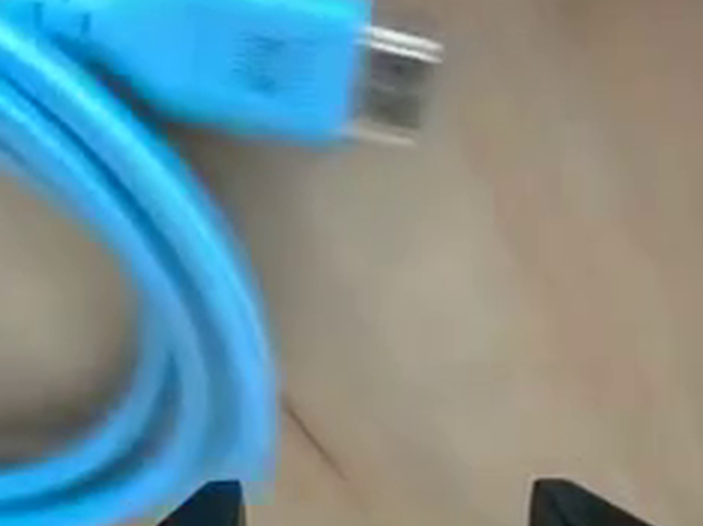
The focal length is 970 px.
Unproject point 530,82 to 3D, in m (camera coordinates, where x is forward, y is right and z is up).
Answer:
(0.138, 0.024, 0.024)

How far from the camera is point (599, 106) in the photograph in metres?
0.140

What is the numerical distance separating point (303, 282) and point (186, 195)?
0.119ft

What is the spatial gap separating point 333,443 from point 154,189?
0.078 metres

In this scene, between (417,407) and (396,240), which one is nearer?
(396,240)

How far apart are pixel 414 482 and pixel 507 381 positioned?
35 mm

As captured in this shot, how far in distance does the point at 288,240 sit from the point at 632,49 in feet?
0.196

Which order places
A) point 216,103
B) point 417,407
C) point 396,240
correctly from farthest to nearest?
point 417,407 → point 396,240 → point 216,103

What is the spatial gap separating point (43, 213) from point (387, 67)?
0.066 m

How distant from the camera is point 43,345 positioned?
183 mm

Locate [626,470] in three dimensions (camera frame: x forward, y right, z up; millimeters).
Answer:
(188, 53, -40)

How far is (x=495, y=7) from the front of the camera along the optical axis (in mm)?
133

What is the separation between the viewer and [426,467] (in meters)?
0.195

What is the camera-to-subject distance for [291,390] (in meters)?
0.184

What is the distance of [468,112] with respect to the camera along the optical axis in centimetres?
14.3

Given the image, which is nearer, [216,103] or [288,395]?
[216,103]

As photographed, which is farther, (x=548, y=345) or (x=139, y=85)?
(x=548, y=345)

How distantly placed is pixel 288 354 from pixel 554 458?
5.6cm

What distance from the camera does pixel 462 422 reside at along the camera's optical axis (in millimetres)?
185

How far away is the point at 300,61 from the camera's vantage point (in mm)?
130

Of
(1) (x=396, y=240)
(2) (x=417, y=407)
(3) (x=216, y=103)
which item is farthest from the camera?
(2) (x=417, y=407)

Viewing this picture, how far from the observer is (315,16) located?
5.00 inches

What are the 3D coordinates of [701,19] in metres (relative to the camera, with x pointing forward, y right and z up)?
(0.130, 0.045, 0.031)
